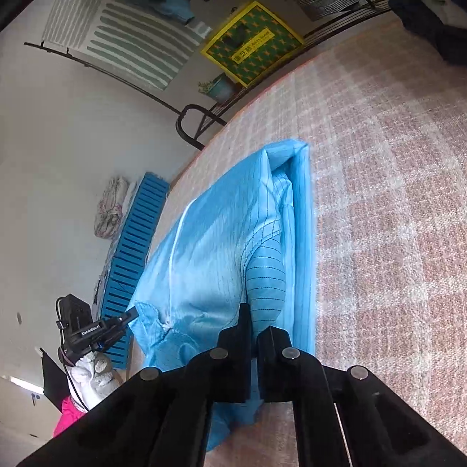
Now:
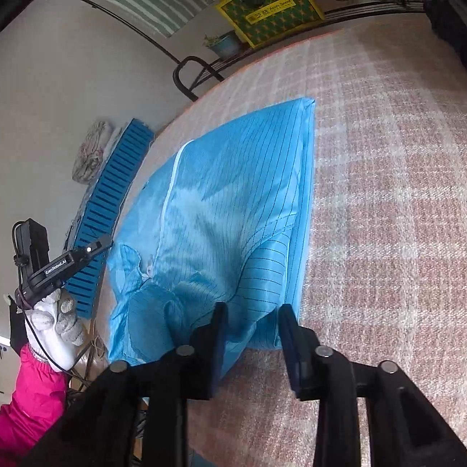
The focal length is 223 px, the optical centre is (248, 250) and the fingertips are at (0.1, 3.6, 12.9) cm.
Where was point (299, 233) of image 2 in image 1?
[303, 281]
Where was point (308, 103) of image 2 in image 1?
[299, 146]
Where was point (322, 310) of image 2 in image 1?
[336, 363]
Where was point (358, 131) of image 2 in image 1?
[354, 168]
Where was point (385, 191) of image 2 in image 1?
[389, 232]
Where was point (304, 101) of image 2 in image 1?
[296, 145]
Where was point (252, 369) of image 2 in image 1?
[276, 421]
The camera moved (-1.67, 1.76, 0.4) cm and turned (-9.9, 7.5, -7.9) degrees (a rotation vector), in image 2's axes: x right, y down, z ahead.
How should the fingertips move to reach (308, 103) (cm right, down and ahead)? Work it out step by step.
In image 1: (299, 146)
Lens distortion: too large to triangulate
Depth ≈ 17.4 cm
Right of the camera ≈ 5.8 cm
Down from the camera ≈ -14.2 cm
Offset = (right, down, depth) − fingertips = (5.8, -14.2, 17.4) − (0.1, 3.6, 12.9) = (5.7, -17.8, 4.5) cm
Between the fingers? no
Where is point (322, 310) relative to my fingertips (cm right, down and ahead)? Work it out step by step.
In image 1: (336, 363)
Lens distortion: too large to triangulate
Depth ≈ 13.1 cm
Right of the camera ≈ 4.7 cm
Down from the camera ≈ 3.8 cm
Offset = (right, down, depth) − fingertips = (4.7, 3.8, 13.1) − (0.1, 3.6, 12.9) = (4.6, 0.2, 0.2) cm
Between the fingers? maybe
